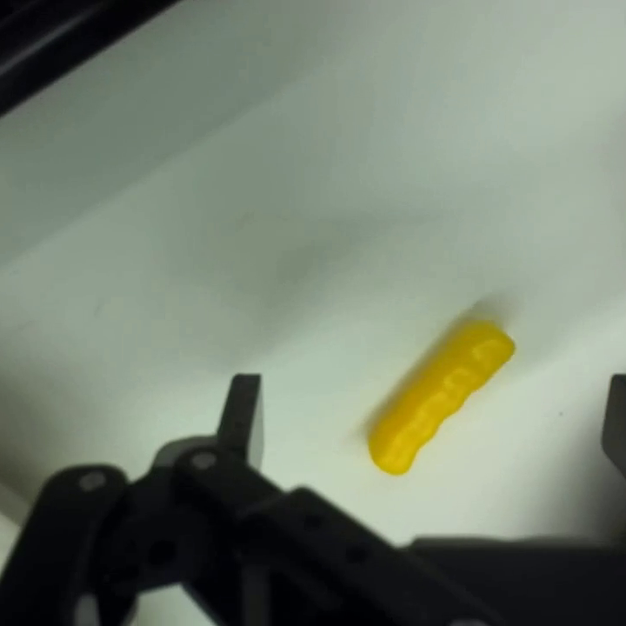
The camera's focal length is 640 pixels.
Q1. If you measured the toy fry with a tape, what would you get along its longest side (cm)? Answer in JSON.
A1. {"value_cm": 5.3}

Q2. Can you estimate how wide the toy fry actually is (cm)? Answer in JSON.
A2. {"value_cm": 1.6}

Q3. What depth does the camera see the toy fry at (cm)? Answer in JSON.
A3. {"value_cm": 18.6}

